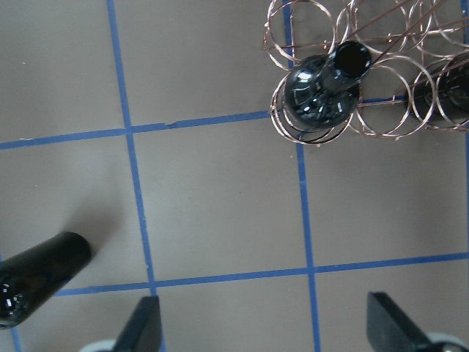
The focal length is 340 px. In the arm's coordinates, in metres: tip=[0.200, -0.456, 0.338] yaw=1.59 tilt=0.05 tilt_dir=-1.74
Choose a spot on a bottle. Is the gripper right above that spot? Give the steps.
Bottle: at (33, 274)
Spot straight below the gripper: (256, 196)
Offset right in the image ≈ -0.260 m
Offset up in the image ≈ -0.070 m
Image right, in the arm's axes = (cos(yaw), sin(yaw)) = (cos(1.59), sin(1.59)) = (-0.019, 1.000)
Image up, in the arm's axes = (-sin(yaw), cos(yaw)) = (-1.000, -0.019)
Move = offset right · image right + offset up · image up = -0.260 · (-0.019, 1.000) + (-0.070) · (-1.000, -0.019) = (0.075, -0.259) m
Target = tip + move = (0.200, -0.456) + (0.075, -0.259) = (0.275, -0.715) m
Length of the move = √(0.075² + (-0.259)²) = 0.270 m
Lined up (within 0.02 m)? 0.270 ≥ 0.02, so no
